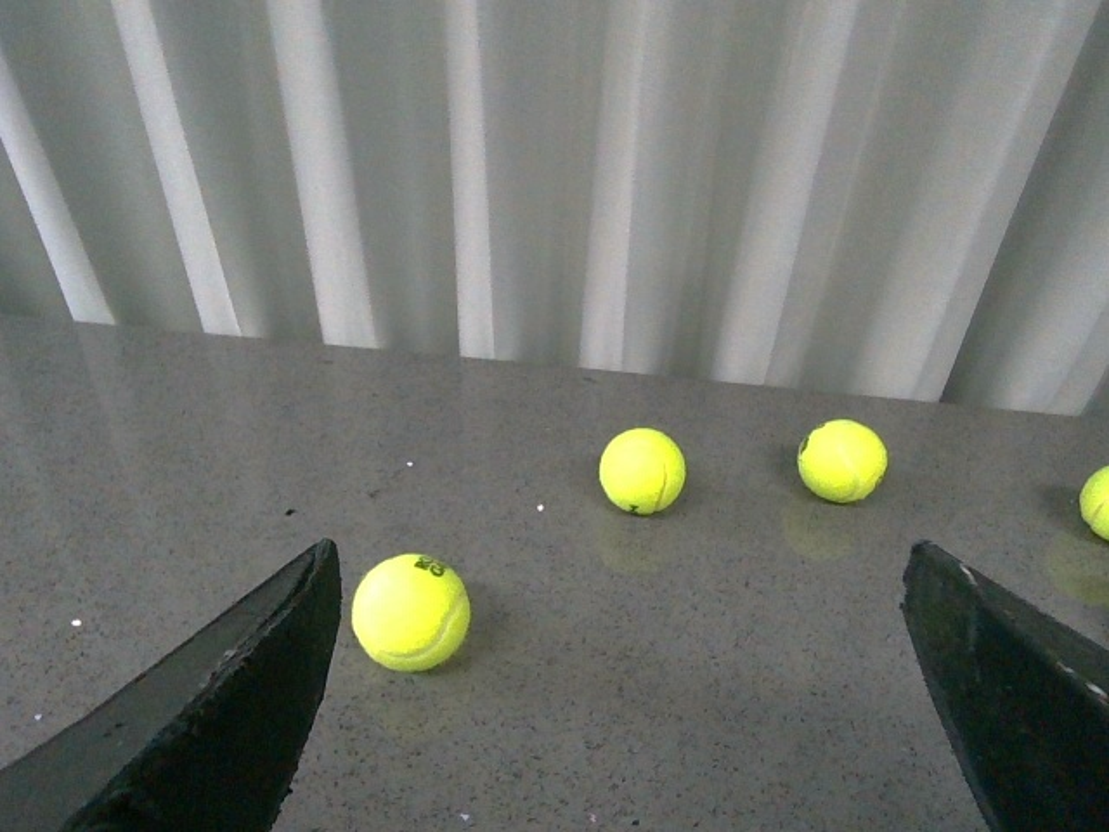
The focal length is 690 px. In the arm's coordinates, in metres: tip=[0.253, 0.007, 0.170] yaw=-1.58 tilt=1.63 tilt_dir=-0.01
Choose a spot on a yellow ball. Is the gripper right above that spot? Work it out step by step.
Yellow ball: pixel (411, 611)
Spot straight below the gripper: below the picture
Gap right in the picture ≈ -0.080 m
Gap up in the picture ≈ 0.207 m
Picture right, in the arm's axes = (cos(yaw), sin(yaw)) = (cos(-1.58), sin(-1.58)) = (-0.009, -1.000)
Picture up, in the arm's axes = (-sin(yaw), cos(yaw)) = (1.000, -0.009)
Move = gap right * picture right + gap up * picture up = -0.080 * (-0.009, -1.000) + 0.207 * (1.000, -0.009) = (0.208, 0.078) m
Goal = tip + move = (0.253, 0.007) + (0.208, 0.078) = (0.461, 0.085) m
Distance to move = sqrt(0.208^2 + 0.078^2) = 0.222 m
Lined up (within 0.02 m)? 0.222 >= 0.02, so no
